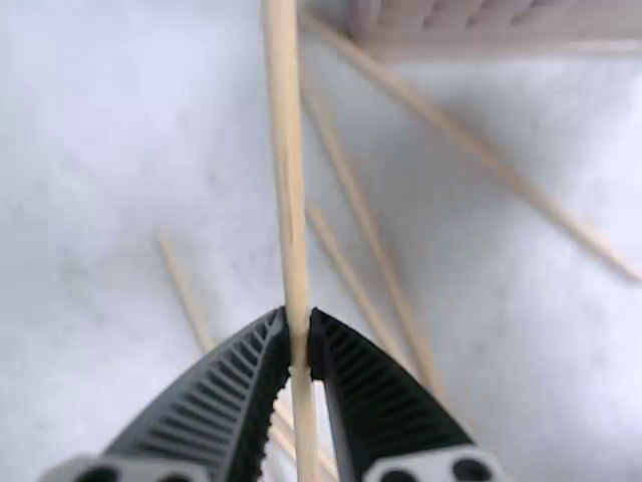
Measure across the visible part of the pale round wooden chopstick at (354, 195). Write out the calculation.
Real size ~ 16.3 cm
Edge pixels: (300, 67), (441, 400)
Size in the image = sqrt((441 - 300)**2 + (400 - 67)**2) = 362 px
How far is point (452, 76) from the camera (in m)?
0.183
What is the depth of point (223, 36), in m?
0.180
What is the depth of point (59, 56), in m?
0.183
